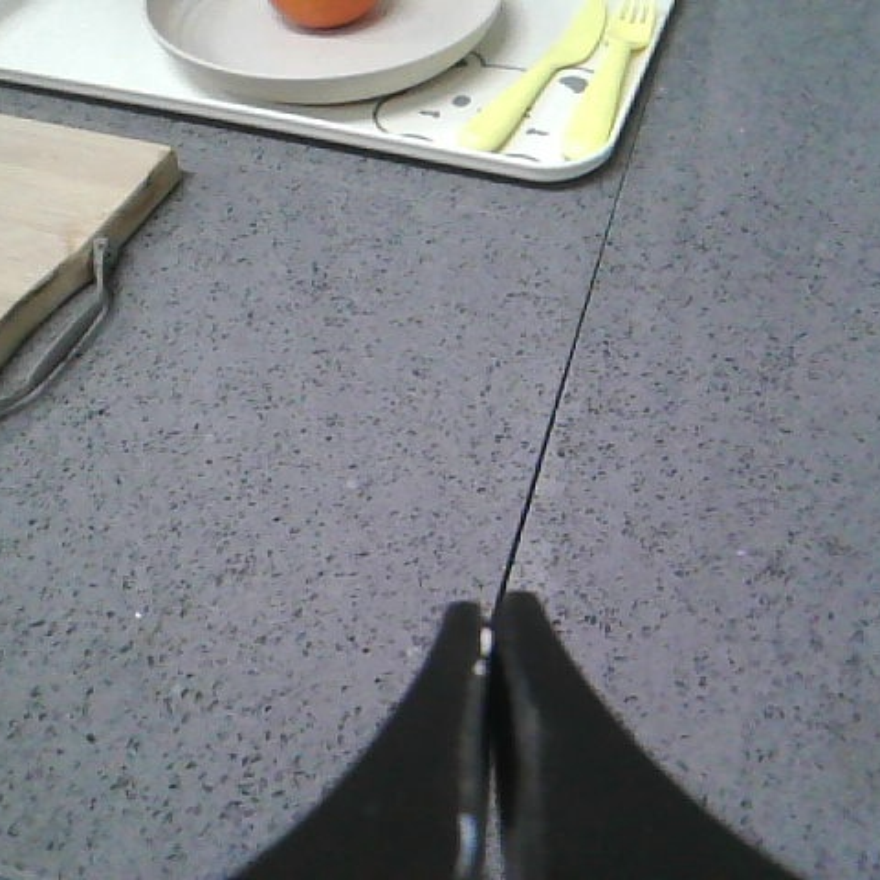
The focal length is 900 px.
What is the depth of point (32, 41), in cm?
52.0
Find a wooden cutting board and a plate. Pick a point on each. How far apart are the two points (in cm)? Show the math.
Wooden cutting board: at (11, 197), depth ≈ 40.5 cm
Plate: at (237, 46), depth ≈ 51.6 cm
Offset across the image ≈ 13.2 cm
Depth offset = 51.6 - 40.5 = 11.1 cm
Straight-line distance = √(offset across the image² + depth offset²) = √(13.2² + 11.1²) = 17.2 cm
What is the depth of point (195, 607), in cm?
29.1
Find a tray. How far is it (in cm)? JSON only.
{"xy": [81, 46], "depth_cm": 51.5}
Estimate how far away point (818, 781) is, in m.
0.25
